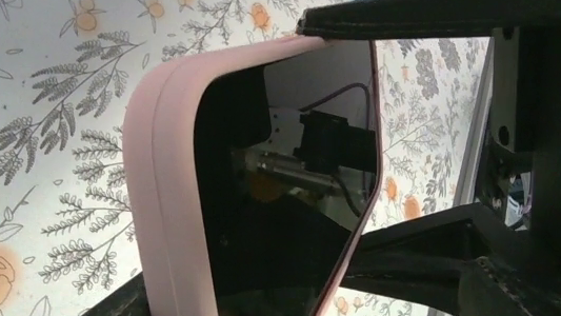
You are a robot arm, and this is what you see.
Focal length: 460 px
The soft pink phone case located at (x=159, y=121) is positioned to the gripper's left.
